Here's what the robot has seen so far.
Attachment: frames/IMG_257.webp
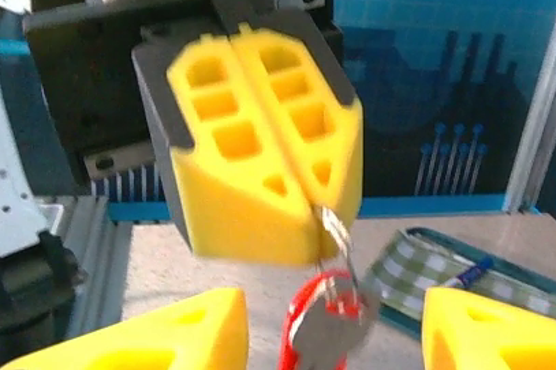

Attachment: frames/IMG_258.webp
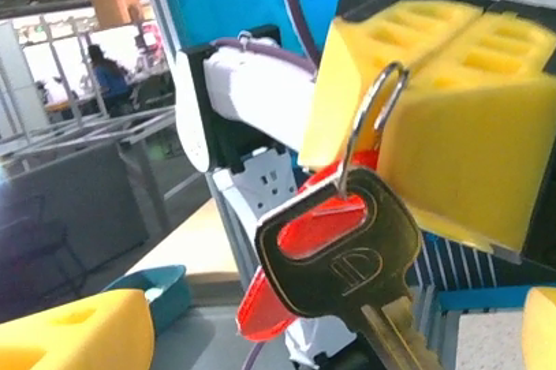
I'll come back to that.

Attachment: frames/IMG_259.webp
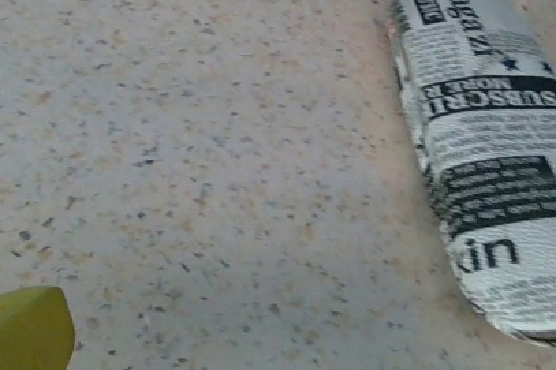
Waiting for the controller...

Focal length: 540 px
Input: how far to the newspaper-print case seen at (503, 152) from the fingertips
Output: The newspaper-print case seen at (503, 152) lies roughly 11.0 cm from the fingertips.
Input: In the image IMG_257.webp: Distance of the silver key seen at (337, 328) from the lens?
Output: The camera's distance to the silver key seen at (337, 328) comes out to 11.9 cm.
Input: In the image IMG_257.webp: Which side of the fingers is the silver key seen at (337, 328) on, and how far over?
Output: I need to move sideways to line up with the silver key seen at (337, 328), and the move is 0.1 cm to the right.
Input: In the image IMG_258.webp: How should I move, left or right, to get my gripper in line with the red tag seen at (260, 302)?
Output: With the gripper as reference, the red tag seen at (260, 302) sits to the left.
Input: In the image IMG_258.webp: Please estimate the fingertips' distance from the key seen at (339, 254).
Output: Distance from the fingertips to the key seen at (339, 254): 1.3 cm.
